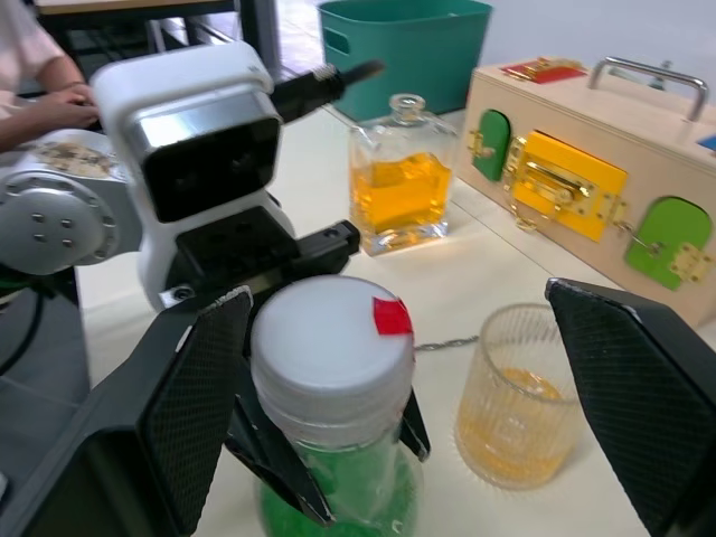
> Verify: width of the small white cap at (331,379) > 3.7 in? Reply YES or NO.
NO
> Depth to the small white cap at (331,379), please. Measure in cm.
9.3
